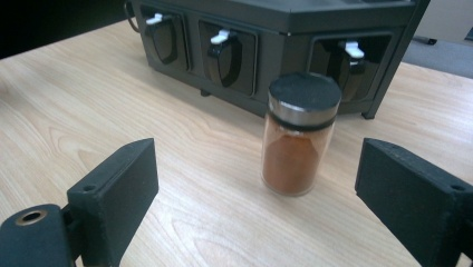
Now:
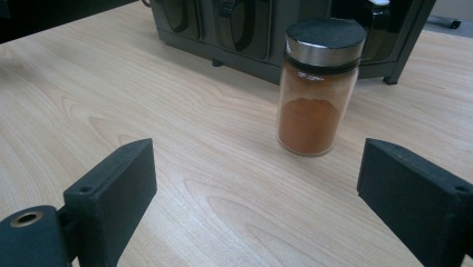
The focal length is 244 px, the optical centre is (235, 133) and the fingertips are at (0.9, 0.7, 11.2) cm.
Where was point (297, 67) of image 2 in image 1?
[278, 122]
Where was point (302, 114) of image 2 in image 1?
[284, 160]
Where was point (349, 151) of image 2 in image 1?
[328, 190]
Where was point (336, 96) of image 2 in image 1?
[315, 147]
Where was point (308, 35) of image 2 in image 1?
[289, 95]
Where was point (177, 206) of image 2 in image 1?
[165, 249]
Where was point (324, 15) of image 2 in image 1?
[304, 69]
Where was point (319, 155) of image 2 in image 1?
[300, 194]
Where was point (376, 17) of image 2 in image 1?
[352, 66]
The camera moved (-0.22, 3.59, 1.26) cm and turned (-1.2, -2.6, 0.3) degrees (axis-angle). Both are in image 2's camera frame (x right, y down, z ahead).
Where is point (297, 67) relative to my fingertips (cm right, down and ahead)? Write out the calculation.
In image 1: (278, 122)
Lens distortion: small
With the camera's turn undone = (278, 122) rotated by (1.2, 2.6, -0.3) degrees = (290, 116)
Disparity in y = 116 − 67 = 49 px
Pixels from centre = 116 − 133 = -17 px
Depth = (focal length × move down − pixels from centre × move ahead) ÷ disparity = (244 × 3.59 − (-17) × 1.26) ÷ 49 = (875.96 − (-21.42)) ÷ 49 = 897.38 ÷ 49 = 18.3 cm
Right of the camera = (x − centre x) × depth ÷ focal length = (297 − 235) × 18.3 ÷ 244 = 4.7 cm
Down from the camera = (y − centre y) × depth ÷ focal length = (67 − 133) × 18.3 ÷ 244 = -5.0 cm
From the fingertips = (right, down, depth) − fingertips = (4.7, -5.0, 18.3) − (0.9, 0.7, 11.2) = (3.8, -5.7, 7.1) cm
Between the fingers? no
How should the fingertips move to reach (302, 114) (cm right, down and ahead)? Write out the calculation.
In image 1: (284, 160)
Lens distortion: small
With the camera's turn undone = (284, 160) rotated by (1.2, 2.6, -0.3) degrees = (296, 155)
Disparity in y = 155 − 114 = 41 px
Pixels from centre = 155 − 133 = 22 px
Depth = (focal length × move down − pixels from centre × move ahead) ÷ disparity = (244 × 3.59 − 22 × 1.26) ÷ 41 = (875.96 − 27.72) ÷ 41 = 848.24 ÷ 41 = 20.7 cm
Right of the camera = (x − centre x) × depth ÷ focal length = (302 − 235) × 20.7 ÷ 244 = 5.7 cm
Down from the camera = (y − centre y) × depth ÷ focal length = (114 − 133) × 20.7 ÷ 244 = -1.6 cm
From the fingertips = (right, down, depth) − fingertips = (5.7, -1.6, 20.7) − (0.9, 0.7, 11.2) = (4.8, -2.3, 9.5) cm
Between the fingers? no
